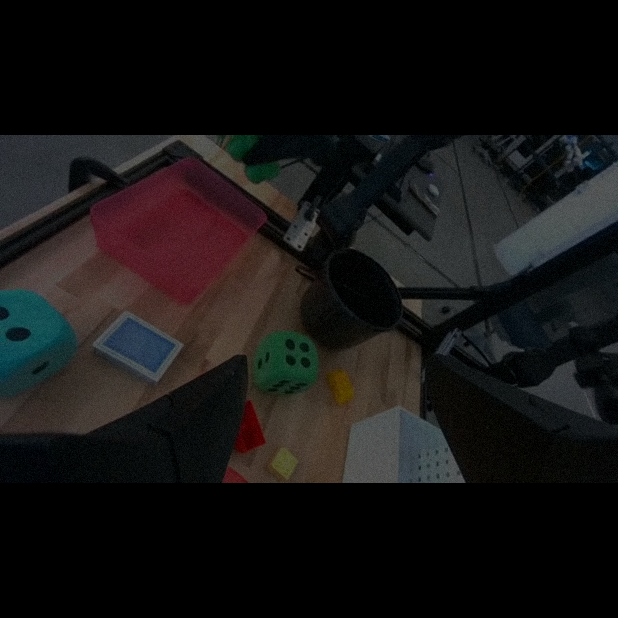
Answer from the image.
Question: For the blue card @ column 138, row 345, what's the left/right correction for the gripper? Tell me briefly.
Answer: Maybe 24.3 centimeters to the left.

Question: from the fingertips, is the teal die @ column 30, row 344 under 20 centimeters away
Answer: no

